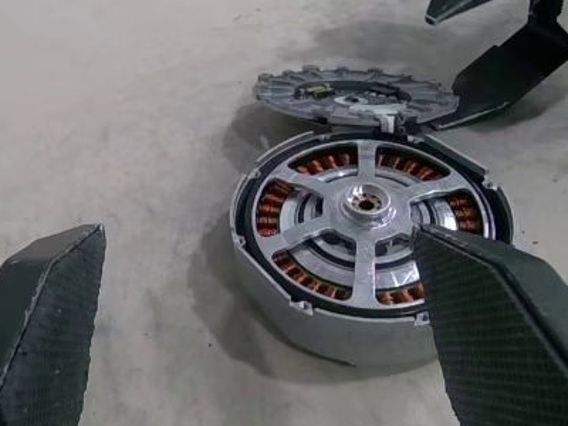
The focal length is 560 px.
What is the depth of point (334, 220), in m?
0.189
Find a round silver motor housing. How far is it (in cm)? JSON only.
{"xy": [317, 212], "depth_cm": 19.7}
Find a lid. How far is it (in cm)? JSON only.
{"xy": [371, 98], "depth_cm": 24.2}
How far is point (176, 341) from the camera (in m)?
0.194
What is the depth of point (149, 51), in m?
0.347
